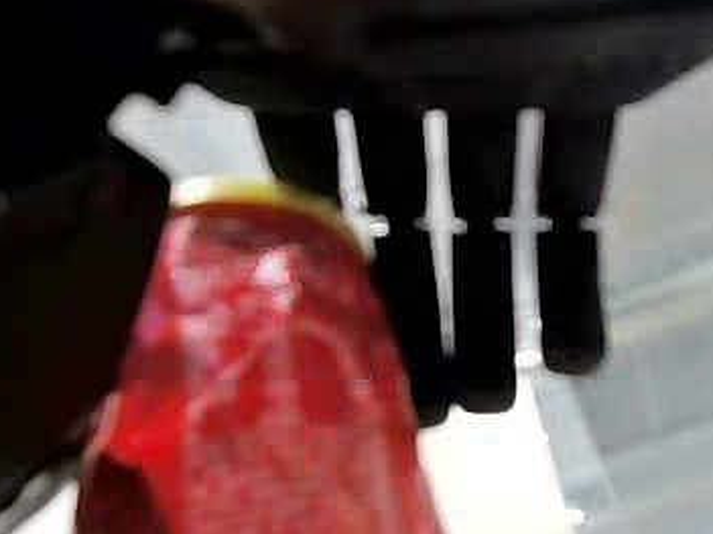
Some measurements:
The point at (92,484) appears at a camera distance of 8.4 cm.
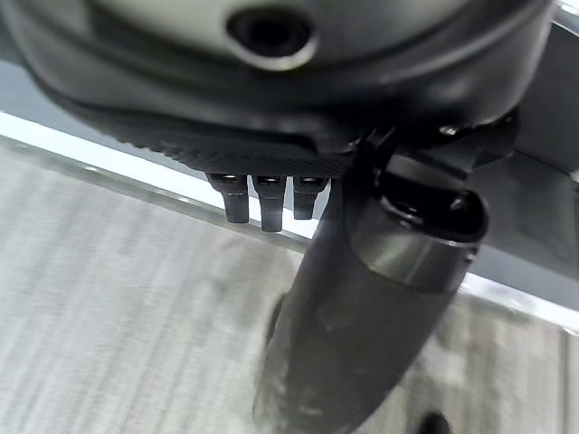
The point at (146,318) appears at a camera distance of 49.4 cm.
